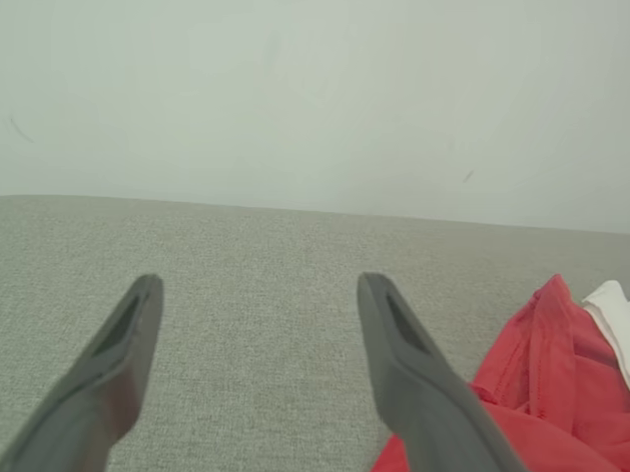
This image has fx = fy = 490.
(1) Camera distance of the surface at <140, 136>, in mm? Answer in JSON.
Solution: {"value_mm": 604}
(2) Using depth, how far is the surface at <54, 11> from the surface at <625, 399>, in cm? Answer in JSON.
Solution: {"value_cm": 64.4}
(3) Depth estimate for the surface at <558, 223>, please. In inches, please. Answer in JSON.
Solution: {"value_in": 27.8}
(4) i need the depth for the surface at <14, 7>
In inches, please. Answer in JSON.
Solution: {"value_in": 21.1}
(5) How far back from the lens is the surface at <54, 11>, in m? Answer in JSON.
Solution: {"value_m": 0.542}
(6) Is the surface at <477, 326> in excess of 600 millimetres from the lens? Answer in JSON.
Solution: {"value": false}
